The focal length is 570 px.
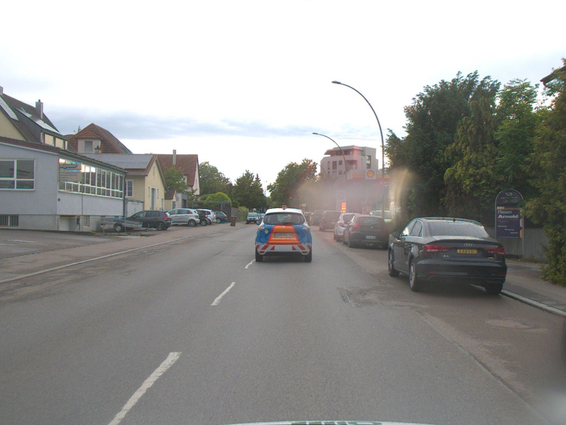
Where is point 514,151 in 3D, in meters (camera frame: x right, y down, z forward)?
(8.11, -2.02, 19.68)

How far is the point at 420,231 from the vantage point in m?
11.5

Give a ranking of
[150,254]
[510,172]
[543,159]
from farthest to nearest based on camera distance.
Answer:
[150,254] → [510,172] → [543,159]

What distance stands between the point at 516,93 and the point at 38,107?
191 ft

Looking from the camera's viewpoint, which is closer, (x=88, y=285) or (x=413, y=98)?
(x=88, y=285)

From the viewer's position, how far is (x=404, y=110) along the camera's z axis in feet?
84.6

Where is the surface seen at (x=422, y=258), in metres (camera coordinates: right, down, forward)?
(2.58, 0.81, 10.42)

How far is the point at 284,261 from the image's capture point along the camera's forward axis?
662 inches

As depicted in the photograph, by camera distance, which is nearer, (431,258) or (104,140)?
(431,258)

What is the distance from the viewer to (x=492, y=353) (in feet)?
19.9

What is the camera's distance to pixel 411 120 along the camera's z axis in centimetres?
2642

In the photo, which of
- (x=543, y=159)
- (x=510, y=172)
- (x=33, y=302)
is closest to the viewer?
(x=33, y=302)

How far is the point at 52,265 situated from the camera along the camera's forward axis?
54.2 feet

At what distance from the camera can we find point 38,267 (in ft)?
51.8

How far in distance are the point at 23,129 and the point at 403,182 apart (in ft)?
138

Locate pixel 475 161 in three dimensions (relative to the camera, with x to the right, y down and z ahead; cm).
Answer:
(724, -183, 2117)

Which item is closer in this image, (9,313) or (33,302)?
(9,313)

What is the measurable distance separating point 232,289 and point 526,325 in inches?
212

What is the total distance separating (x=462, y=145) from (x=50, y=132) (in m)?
48.2

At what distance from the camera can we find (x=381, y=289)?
1108cm

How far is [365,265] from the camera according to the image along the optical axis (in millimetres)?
15973

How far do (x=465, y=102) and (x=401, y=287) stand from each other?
1434 centimetres

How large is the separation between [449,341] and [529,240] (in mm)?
15669
